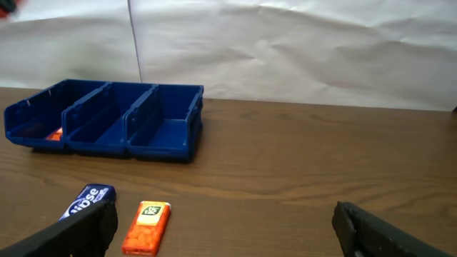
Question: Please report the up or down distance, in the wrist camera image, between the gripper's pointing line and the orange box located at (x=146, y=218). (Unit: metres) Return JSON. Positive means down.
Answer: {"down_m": 0.148}

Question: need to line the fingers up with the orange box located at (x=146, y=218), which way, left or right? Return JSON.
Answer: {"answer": "left"}

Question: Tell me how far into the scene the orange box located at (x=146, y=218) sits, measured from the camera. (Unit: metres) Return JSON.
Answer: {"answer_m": 0.276}

